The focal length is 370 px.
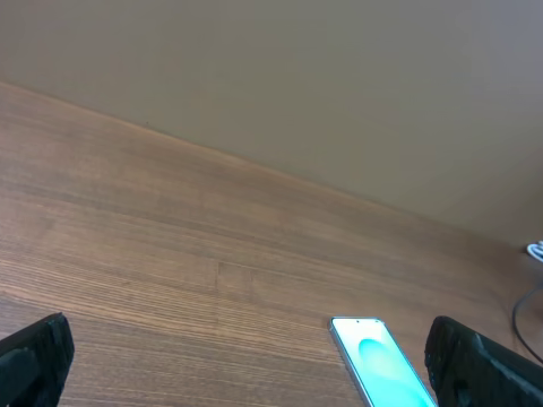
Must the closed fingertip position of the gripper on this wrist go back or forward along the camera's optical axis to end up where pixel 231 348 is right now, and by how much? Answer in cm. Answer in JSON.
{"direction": "forward", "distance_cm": 20.6}

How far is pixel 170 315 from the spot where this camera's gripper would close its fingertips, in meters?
0.230

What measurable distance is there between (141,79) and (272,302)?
1.262 feet

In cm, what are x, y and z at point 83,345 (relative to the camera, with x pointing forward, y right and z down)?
(25.1, -13.3, 10.0)

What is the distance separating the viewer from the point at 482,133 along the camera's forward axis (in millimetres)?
666

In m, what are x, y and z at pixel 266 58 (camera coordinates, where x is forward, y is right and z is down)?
(0.547, -0.008, -0.217)

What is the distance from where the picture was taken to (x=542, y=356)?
0.493 m

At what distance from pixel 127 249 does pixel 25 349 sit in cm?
28.6

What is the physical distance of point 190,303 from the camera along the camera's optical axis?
1.059 feet

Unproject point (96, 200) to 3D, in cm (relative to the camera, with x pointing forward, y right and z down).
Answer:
(38.4, -18.7, -0.3)

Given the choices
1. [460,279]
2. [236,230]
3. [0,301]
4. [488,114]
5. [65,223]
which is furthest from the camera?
[488,114]

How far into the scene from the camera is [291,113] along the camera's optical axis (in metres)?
0.599

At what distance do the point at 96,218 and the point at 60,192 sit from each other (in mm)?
52

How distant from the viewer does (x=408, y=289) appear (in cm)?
49.5

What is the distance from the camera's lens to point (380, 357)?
0.353 m

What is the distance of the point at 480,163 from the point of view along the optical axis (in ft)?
2.301

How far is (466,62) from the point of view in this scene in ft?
1.939

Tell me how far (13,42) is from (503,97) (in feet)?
2.512

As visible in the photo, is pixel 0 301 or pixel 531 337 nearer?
pixel 0 301

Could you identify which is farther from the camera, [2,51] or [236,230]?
[2,51]

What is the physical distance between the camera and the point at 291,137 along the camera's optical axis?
2.038ft

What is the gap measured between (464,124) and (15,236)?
0.676 meters

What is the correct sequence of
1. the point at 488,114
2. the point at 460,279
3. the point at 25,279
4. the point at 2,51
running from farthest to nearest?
the point at 488,114 > the point at 460,279 > the point at 2,51 > the point at 25,279

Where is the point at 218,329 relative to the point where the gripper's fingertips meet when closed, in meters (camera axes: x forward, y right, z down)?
(0.217, -0.040, 0.074)

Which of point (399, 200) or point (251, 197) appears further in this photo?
point (399, 200)

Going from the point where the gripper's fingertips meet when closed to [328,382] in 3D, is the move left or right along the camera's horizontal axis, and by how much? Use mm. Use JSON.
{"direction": "right", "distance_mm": 54}

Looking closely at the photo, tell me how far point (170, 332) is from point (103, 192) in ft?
0.631
